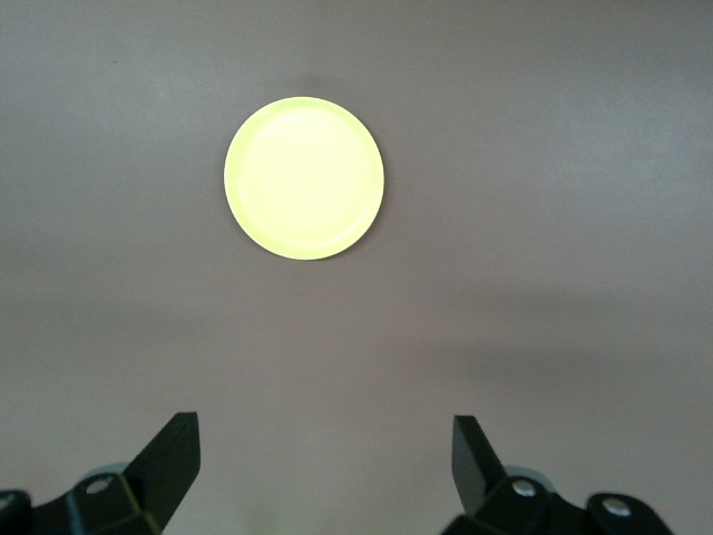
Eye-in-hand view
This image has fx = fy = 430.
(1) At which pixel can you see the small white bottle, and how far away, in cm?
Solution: I can't answer that: there isn't a small white bottle in the photo.
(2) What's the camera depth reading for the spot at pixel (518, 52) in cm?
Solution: The distance between the lens and the spot at pixel (518, 52) is 48.1cm.
